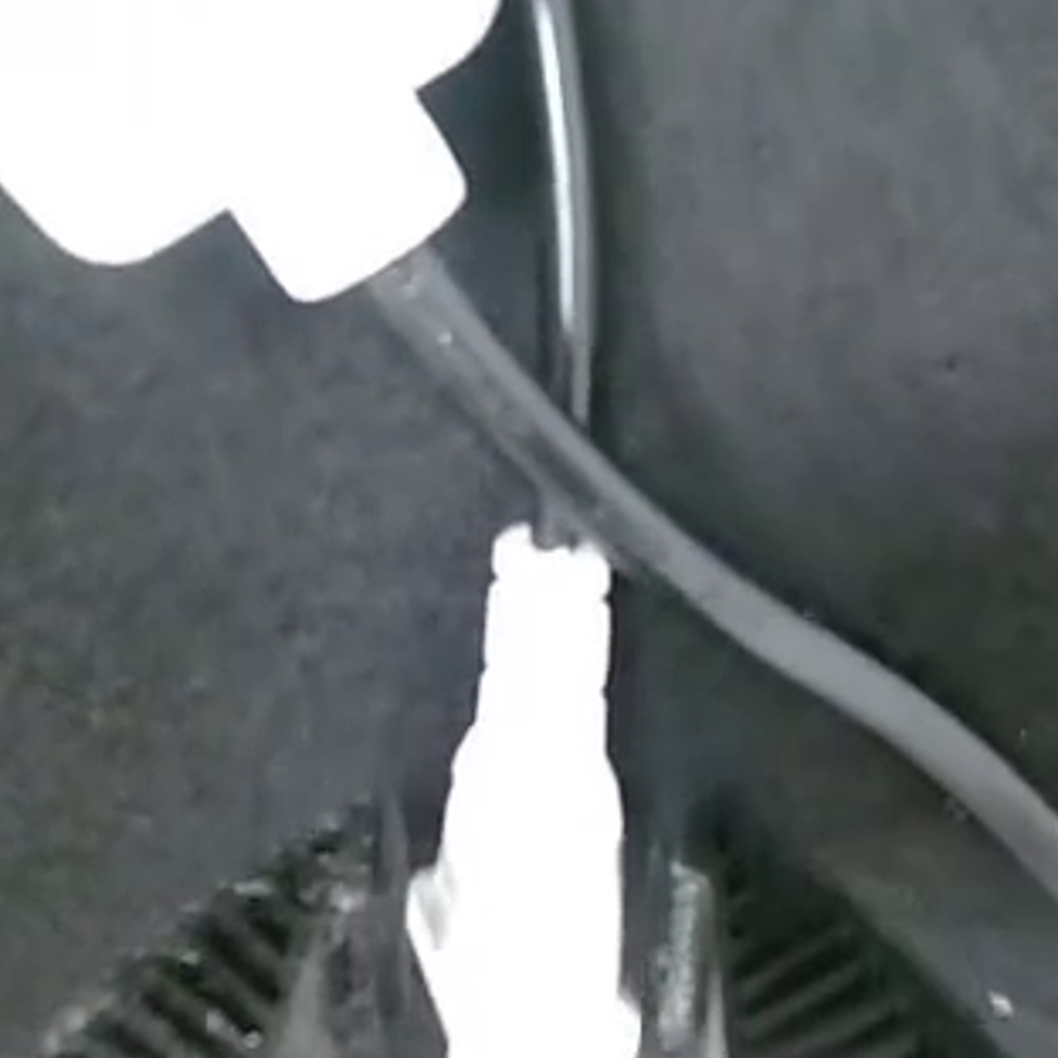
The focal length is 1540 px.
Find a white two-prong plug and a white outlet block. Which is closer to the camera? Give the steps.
White two-prong plug: at (537, 829), depth ≈ 11.7 cm
White outlet block: at (127, 25), depth ≈ 8.0 cm
Depths: 8.0 < 11.7
Answer: white outlet block
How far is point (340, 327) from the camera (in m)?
0.11
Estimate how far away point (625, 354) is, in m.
0.11
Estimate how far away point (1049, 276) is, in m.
0.10
